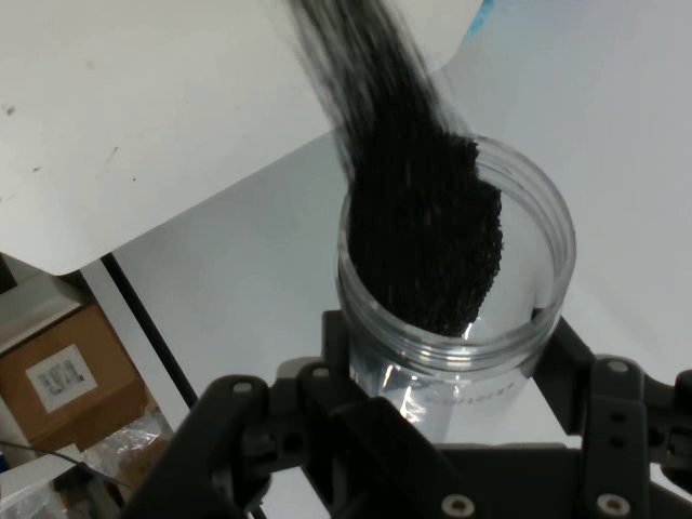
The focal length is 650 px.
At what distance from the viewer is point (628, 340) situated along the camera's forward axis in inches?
41.75

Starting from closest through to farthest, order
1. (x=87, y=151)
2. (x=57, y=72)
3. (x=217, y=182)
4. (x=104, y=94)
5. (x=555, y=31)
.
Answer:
(x=57, y=72) → (x=104, y=94) → (x=87, y=151) → (x=217, y=182) → (x=555, y=31)

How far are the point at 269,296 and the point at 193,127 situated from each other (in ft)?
1.764

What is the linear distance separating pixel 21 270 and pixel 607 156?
3.219 ft

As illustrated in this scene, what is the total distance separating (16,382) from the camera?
125.3cm

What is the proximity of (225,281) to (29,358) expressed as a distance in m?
0.441

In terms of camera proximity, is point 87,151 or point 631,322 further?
point 631,322

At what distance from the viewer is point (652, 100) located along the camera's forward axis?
1008mm

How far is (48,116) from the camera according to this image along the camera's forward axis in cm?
46.9

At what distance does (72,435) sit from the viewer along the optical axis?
1.257 metres

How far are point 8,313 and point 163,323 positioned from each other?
0.253 meters

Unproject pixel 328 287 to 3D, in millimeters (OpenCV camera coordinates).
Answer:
(-32, 48, 1108)

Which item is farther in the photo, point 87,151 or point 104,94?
point 87,151

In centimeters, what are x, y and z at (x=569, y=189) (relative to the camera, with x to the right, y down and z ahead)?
(35.6, -11.1, 105.4)

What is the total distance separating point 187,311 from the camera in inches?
44.77

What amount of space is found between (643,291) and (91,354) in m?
0.992

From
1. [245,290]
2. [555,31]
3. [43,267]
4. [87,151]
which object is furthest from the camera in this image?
[245,290]

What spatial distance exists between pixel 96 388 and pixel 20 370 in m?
0.149

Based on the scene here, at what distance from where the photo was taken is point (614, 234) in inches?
41.14

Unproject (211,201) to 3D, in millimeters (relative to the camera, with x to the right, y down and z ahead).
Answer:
(-232, -98, 1120)

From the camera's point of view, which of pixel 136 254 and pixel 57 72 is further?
pixel 136 254

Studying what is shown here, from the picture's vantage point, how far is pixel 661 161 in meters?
1.016

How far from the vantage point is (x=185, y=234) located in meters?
1.128
